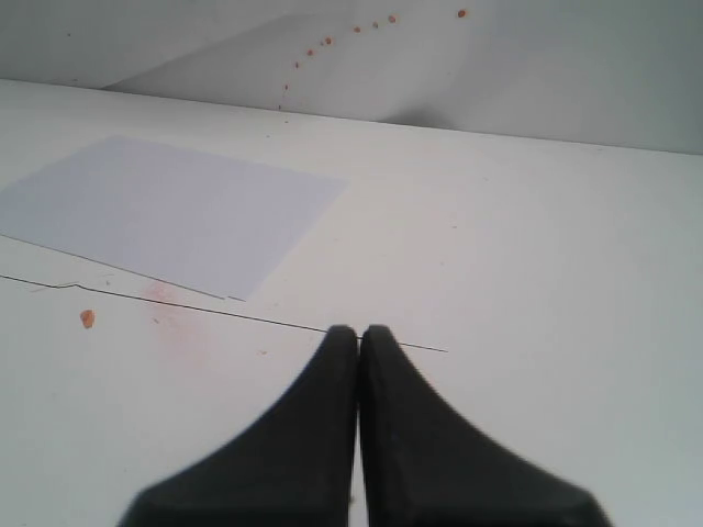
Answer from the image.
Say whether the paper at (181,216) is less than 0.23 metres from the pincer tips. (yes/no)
No
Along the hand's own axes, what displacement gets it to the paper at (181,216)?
0.153 metres left, 0.080 metres down and 0.380 metres forward
